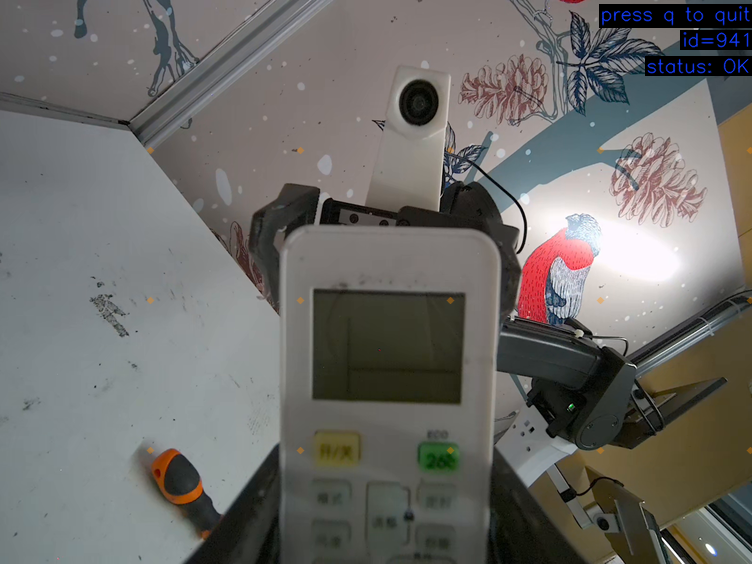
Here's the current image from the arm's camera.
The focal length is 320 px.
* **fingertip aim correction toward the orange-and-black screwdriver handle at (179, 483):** 16.6 cm left, 17.5 cm down
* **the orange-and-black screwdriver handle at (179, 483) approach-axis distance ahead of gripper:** 10.3 cm
